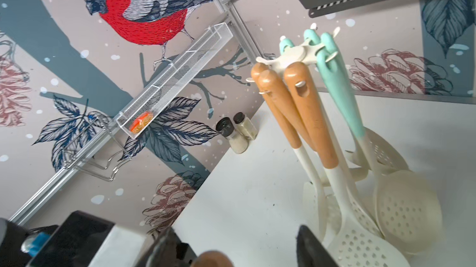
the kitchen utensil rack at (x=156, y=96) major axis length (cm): 46.2
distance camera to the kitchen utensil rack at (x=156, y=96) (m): 0.668
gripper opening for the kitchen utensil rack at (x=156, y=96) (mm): 88
